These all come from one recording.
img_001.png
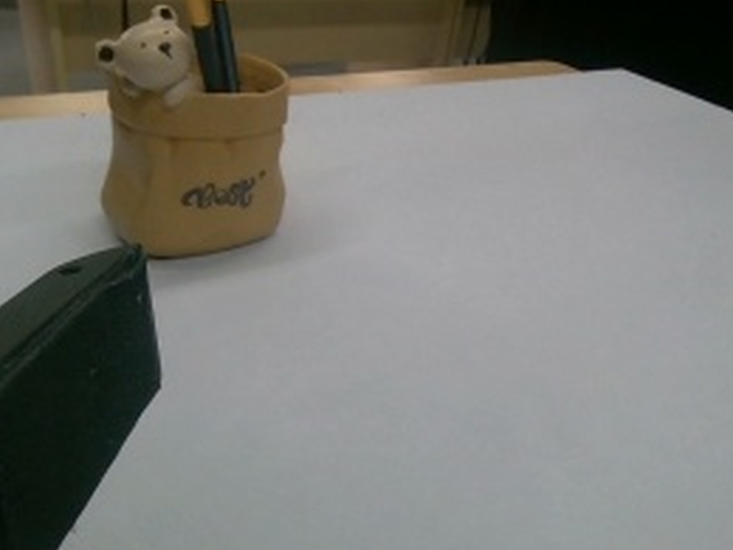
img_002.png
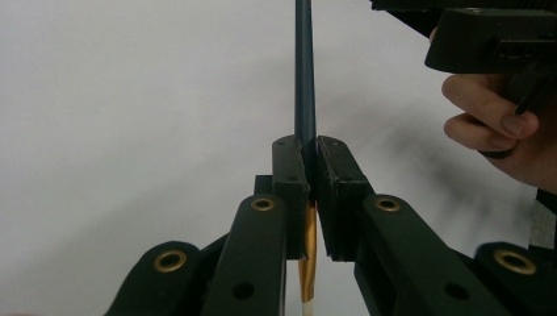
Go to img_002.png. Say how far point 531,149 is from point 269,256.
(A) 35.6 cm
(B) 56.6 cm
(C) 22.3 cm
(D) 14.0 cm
C
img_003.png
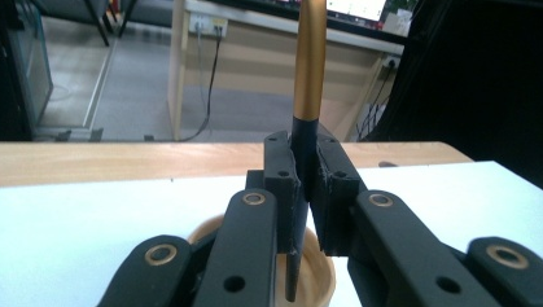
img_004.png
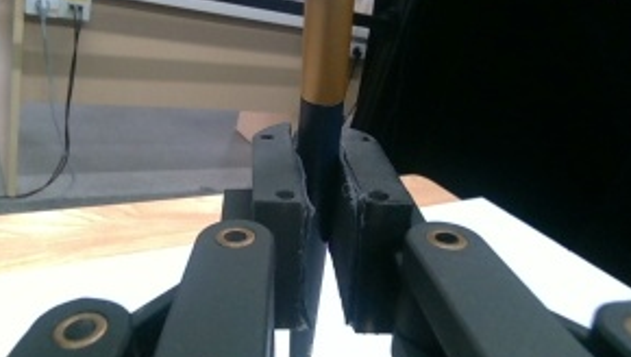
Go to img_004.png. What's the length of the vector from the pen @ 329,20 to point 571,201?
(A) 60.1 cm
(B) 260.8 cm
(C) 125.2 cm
C
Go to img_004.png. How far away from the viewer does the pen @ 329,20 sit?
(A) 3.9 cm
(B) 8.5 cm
B
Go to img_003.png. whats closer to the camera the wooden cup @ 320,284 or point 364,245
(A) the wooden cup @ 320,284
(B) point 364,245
B
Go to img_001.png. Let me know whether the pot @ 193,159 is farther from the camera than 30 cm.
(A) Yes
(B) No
B
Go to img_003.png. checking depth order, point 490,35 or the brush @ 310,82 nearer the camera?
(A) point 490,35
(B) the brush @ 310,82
B
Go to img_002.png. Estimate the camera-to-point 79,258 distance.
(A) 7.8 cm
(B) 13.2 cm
B
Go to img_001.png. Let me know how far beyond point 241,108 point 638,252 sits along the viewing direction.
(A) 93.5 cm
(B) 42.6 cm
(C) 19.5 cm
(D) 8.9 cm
D
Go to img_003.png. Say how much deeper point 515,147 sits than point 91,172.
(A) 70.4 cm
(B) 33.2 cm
A
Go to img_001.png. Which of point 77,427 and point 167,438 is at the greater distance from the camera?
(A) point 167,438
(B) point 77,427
A
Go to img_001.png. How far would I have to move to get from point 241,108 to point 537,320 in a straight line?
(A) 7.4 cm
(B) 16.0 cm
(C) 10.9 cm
B
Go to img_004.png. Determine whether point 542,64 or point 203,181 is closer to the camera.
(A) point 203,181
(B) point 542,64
B
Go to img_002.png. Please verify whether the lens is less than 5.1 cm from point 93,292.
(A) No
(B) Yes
A
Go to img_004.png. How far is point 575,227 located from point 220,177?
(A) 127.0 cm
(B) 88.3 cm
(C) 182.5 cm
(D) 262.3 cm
A
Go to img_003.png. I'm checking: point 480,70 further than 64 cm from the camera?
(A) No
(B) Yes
B
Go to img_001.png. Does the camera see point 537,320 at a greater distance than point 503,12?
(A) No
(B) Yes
A
